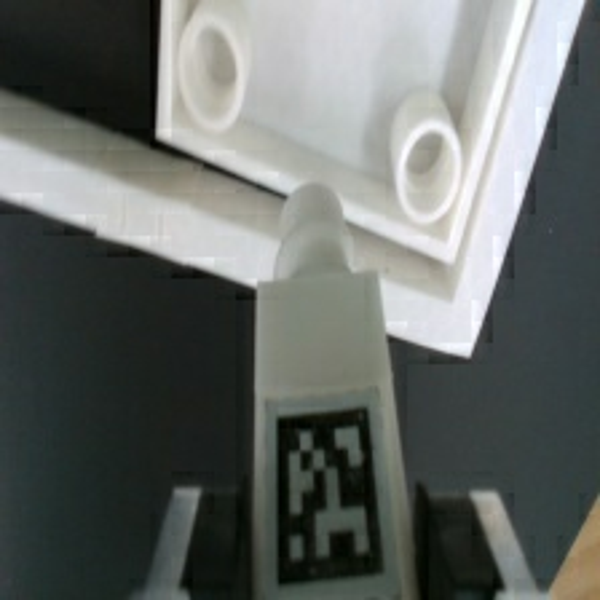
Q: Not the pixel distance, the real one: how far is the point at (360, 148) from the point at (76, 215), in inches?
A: 6.3
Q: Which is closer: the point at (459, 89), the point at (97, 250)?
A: point at (459, 89)
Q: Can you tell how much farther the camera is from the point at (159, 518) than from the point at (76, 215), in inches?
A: 4.6
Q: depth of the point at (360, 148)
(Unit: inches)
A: 9.6
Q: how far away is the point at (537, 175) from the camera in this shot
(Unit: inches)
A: 9.7
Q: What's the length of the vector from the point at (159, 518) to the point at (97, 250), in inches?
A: 5.7
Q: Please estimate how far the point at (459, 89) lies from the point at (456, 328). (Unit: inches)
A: 3.0
